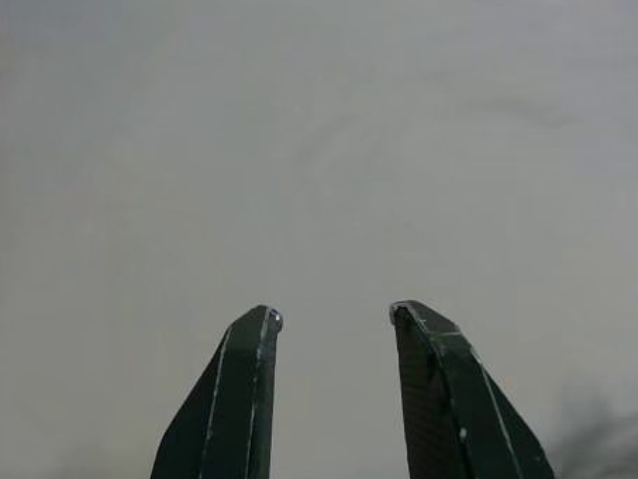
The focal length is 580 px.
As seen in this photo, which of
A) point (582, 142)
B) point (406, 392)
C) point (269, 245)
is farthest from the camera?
point (582, 142)

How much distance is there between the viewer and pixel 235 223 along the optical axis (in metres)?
0.423

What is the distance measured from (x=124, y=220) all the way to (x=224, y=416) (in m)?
0.376

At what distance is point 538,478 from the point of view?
0.226 ft

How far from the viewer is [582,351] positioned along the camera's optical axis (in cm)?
37.8

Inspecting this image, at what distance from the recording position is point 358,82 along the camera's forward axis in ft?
1.680

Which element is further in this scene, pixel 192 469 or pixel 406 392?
pixel 406 392

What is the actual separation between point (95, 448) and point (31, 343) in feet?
0.285

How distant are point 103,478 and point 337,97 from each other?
34.2 cm

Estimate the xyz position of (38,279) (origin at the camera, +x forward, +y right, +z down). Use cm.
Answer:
(39.7, -19.6, 2.8)

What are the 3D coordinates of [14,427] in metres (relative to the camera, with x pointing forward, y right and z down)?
(0.343, -0.186, 0.115)

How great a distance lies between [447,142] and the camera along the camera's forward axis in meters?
0.474

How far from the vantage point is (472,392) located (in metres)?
0.077

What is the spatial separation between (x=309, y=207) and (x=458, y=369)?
1.166 ft

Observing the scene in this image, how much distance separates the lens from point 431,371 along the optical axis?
8.5 centimetres

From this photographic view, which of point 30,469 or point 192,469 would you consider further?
point 30,469

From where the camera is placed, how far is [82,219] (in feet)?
1.397

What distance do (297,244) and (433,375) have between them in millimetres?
330

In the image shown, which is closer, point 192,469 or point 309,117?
point 192,469

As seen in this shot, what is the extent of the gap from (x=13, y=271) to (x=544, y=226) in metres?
0.384

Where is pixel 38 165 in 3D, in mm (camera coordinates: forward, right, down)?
(453, -222, -59)

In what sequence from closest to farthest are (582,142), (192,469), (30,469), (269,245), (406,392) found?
(192,469)
(406,392)
(30,469)
(269,245)
(582,142)

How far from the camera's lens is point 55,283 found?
15.60 inches
